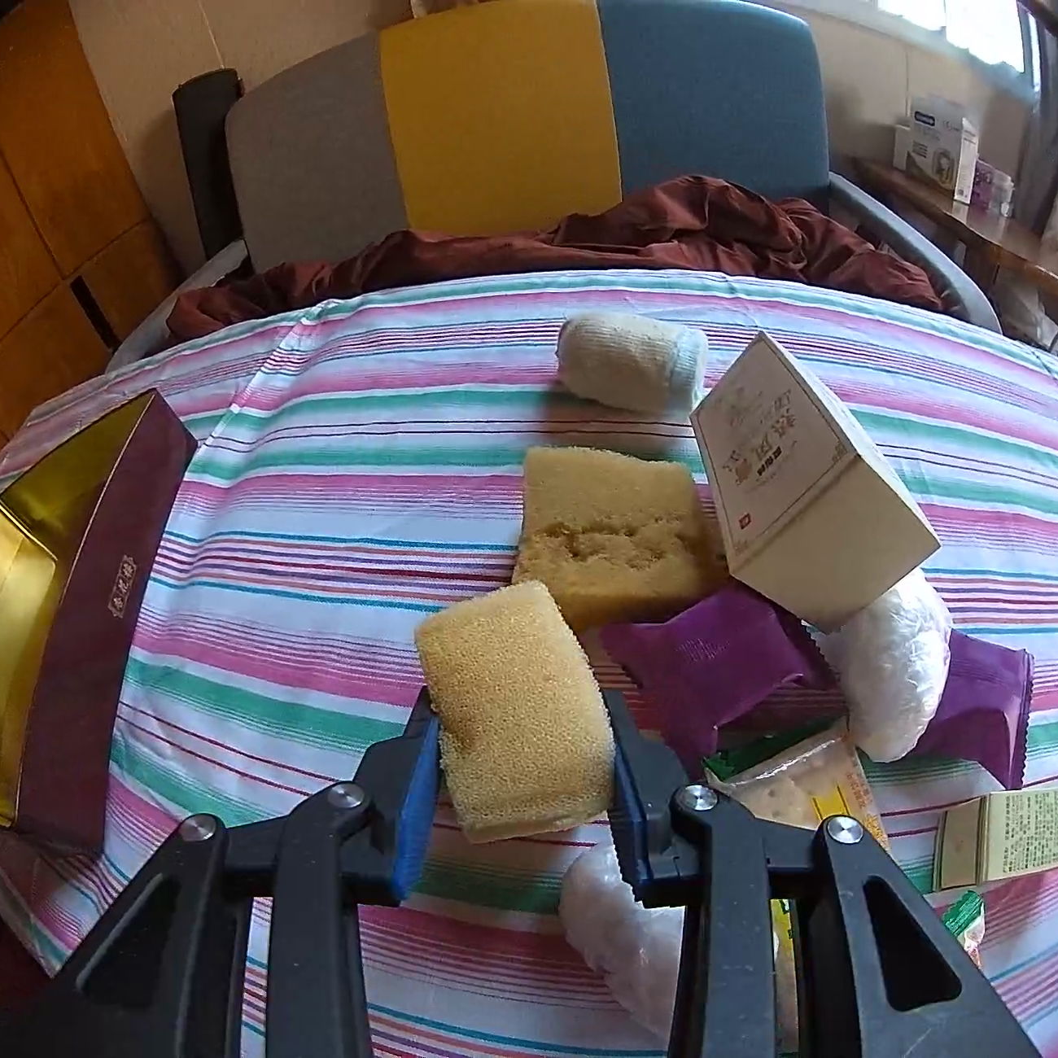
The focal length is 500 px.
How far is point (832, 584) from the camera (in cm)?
12.6
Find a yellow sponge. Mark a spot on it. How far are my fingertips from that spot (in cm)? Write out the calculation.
Where the fingertips would meet: at (522, 705), depth ≈ 12.9 cm
Yellow sponge: at (521, 718), depth ≈ 9.9 cm
Ahead = object depth - fingertip depth = 9.9 - 12.9 = -3.0 cm
Right of the fingertips ≈ 0.0 cm
Down from the fingertips ≈ -0.6 cm
Straight-line distance = √(ahead² + right² + down²) = √((-3.0)² + 0.0² + (-0.6)²) = 3.1 cm
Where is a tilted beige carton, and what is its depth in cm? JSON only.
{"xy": [805, 504], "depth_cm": 11.3}
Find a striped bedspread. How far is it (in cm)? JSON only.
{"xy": [325, 456], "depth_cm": 25.1}
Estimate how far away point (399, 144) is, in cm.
61.2
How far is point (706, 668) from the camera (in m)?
0.135
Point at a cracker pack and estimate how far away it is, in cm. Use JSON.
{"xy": [805, 789], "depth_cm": 11.7}
